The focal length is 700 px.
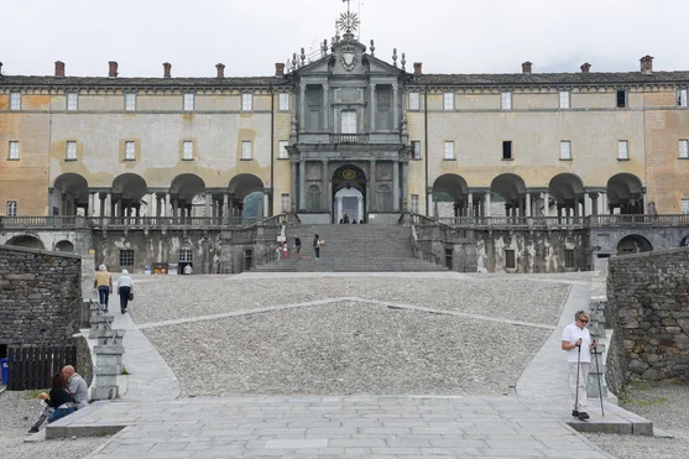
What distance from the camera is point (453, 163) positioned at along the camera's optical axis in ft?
169

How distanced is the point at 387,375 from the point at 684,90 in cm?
4489

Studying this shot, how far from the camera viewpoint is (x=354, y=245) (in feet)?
126

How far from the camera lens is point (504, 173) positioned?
169ft

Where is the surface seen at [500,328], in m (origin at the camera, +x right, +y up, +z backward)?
(4.13, -2.62, -18.62)

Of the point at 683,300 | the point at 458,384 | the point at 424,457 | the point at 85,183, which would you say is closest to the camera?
the point at 424,457

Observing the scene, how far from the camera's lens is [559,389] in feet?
42.1

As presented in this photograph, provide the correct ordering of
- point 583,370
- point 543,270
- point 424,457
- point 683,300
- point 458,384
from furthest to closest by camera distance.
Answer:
point 543,270
point 683,300
point 458,384
point 583,370
point 424,457

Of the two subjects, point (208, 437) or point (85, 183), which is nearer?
point (208, 437)

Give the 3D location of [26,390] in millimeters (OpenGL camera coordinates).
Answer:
(-8929, -4517, -19833)

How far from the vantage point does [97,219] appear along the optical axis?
1848 inches

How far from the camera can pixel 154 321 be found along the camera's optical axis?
2018cm

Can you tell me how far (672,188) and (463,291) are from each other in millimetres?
31829

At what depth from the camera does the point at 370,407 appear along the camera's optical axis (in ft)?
37.8

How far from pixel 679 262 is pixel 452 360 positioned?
423 inches

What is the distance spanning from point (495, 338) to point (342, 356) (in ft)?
13.8

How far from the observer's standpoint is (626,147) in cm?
5075

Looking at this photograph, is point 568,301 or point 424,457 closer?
point 424,457

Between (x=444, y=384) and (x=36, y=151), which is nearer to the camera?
(x=444, y=384)

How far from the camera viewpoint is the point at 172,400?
40.5 ft

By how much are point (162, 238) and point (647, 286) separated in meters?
32.1

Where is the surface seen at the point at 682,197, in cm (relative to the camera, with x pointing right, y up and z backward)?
(2392, 228, -4977)

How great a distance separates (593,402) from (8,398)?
15.1 m
